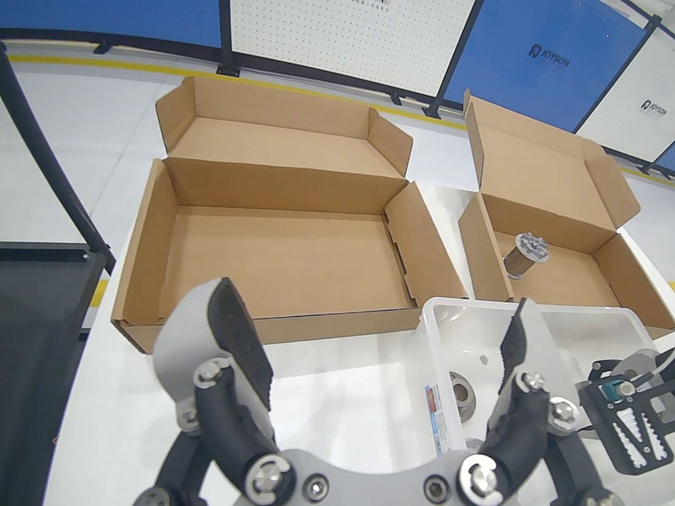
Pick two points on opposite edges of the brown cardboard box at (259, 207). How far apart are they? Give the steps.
Real size ≈ 32.9 cm
Opposite edges: (138, 217), (420, 196)
Size in the image = √((420 − 138)² + (217 − 196)²) = 283 px
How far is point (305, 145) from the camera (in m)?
0.460
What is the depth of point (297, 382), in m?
0.291
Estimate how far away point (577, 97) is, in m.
2.012
